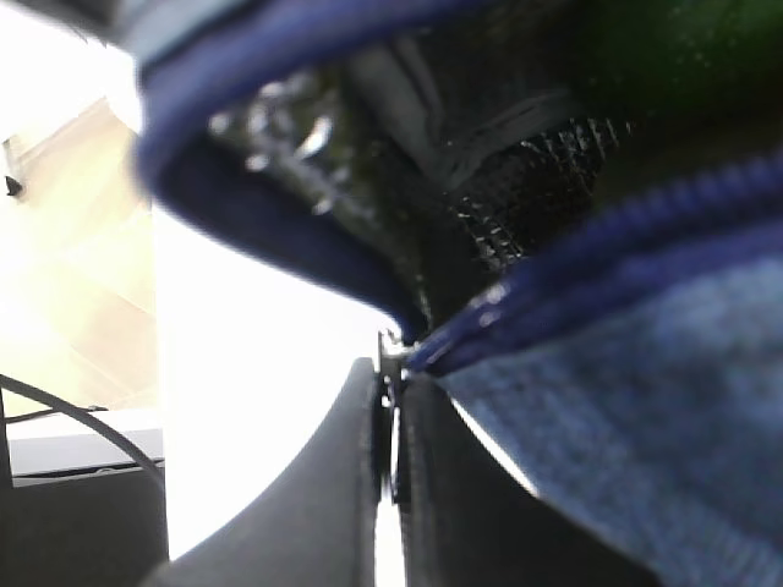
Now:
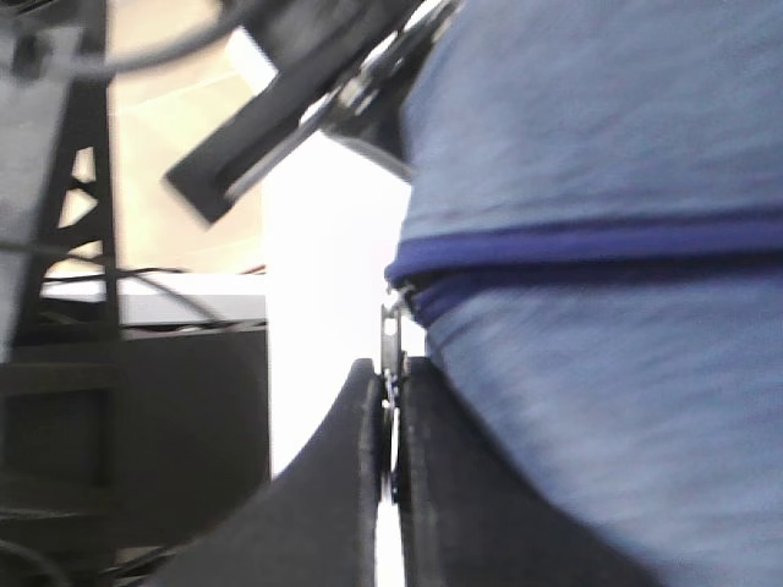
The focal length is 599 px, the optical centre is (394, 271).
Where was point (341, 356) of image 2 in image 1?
[243, 468]
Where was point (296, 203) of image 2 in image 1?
[183, 285]
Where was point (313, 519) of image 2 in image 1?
on the gripper
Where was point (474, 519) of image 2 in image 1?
on the gripper
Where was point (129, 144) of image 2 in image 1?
[35, 307]
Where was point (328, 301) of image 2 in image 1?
[224, 397]
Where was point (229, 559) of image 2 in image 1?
on the gripper
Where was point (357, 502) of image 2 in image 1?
on the gripper
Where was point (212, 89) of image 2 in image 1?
[128, 242]
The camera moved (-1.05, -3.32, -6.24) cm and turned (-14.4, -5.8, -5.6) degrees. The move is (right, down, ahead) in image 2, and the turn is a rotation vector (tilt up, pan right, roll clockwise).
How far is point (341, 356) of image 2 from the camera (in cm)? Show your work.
Match in image 1: (243, 468)
Lens distortion: small
Without the rotation = (243, 468) rotated by (14.4, 5.8, 5.6) degrees = (301, 297)
Parallax in y = 297 - 356 = -59 px
Pixels from centre = 297 - 271 = 26 px
Depth = (focal length * move down - pixels from centre * move ahead) / parallax = (599 * (-3.32) - 26 * (-6.24)) / (-59) = (-1988.68 - (-162.24)) / (-59) = -1826.44 / (-59) = 31.0 cm
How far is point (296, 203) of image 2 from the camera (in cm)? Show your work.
Match in image 1: (183, 285)
Lens distortion: small
Without the rotation = (183, 285) rotated by (14.4, 5.8, 5.6) degrees = (251, 116)
Parallax in y = 116 - 203 = -87 px
Pixels from centre = 116 - 271 = -155 px
Depth = (focal length * move down - pixels from centre * move ahead) / parallax = (599 * (-3.32) - (-155) * (-6.24)) / (-87) = (-1988.68 - 967.2) / (-87) = -2955.88 / (-87) = 34.0 cm
